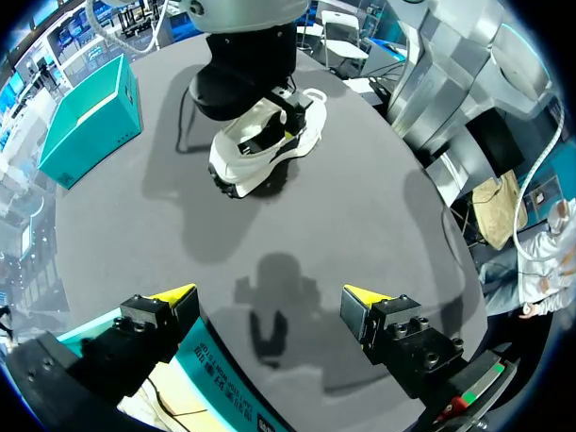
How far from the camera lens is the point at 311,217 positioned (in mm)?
356

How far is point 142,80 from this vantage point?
44.7 cm

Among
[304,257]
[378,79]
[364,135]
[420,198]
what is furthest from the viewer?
[378,79]

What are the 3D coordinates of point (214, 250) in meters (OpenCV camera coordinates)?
(-0.123, 0.058, 0.316)

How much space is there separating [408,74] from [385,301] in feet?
2.877

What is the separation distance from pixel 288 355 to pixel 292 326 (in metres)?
0.053

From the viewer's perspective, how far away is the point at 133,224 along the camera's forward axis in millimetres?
306

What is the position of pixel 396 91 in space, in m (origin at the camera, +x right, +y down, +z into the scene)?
(0.485, -0.545, 0.659)

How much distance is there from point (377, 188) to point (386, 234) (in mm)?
101

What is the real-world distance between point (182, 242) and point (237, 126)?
21.9 centimetres

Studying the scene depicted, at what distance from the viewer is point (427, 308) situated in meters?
0.321

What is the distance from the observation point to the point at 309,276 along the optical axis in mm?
322

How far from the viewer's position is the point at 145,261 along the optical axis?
0.289m

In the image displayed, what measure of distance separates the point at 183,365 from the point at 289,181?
0.338m

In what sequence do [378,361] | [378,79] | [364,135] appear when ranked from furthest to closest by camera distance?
[378,79] > [364,135] > [378,361]

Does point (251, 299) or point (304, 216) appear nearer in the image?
point (251, 299)

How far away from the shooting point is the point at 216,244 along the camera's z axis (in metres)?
0.319

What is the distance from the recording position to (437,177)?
28.42 inches

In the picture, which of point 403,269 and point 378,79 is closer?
point 403,269

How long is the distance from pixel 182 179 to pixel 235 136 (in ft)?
0.466

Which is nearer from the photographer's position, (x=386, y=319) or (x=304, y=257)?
(x=386, y=319)

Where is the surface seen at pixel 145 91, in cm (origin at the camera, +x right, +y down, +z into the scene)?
(-45.3, -40.4, 42.5)

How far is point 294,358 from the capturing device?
272mm
